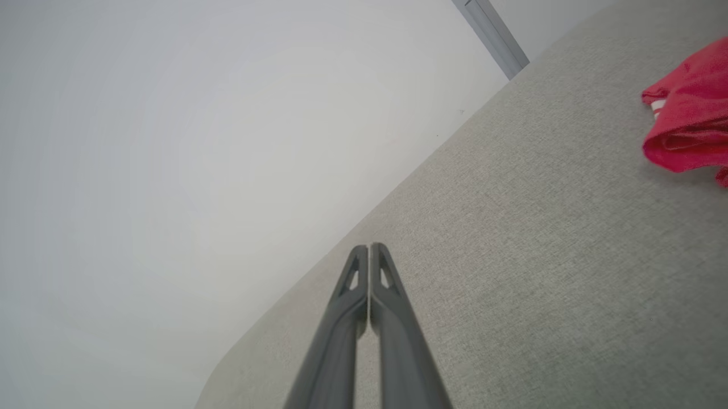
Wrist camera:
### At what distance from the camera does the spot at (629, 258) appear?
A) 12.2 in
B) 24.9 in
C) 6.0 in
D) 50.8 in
C) 6.0 in

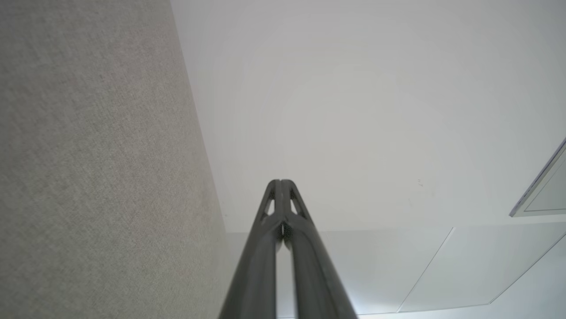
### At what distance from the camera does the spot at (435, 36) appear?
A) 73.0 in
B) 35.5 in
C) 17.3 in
C) 17.3 in

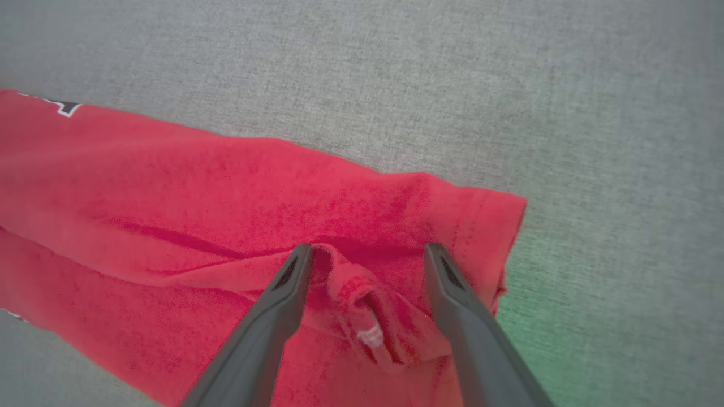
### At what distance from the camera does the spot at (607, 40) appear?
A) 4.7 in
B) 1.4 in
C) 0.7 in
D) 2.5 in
A) 4.7 in

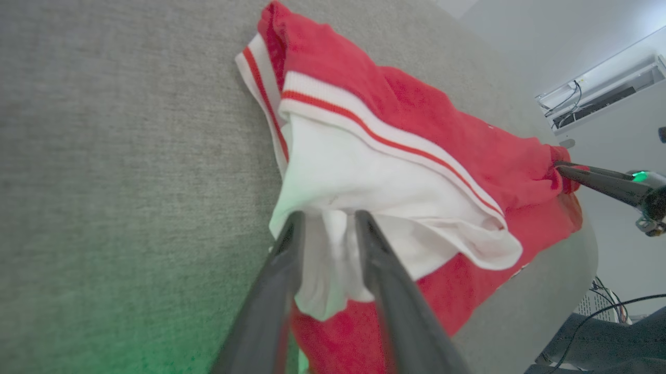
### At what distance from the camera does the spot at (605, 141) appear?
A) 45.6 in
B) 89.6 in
A) 45.6 in

